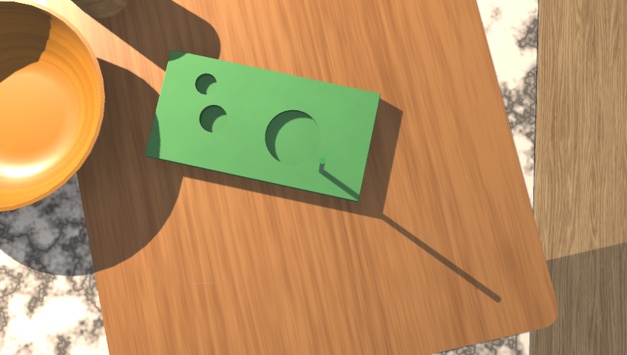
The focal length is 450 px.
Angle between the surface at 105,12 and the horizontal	90 degrees
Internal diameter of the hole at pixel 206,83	0.7 inches
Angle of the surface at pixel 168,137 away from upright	90 degrees
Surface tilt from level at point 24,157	1 degree
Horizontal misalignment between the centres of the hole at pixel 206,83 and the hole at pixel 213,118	1.2 inches
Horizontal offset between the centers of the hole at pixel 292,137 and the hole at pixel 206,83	3.3 inches
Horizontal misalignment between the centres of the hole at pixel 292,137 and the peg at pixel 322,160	1.4 inches
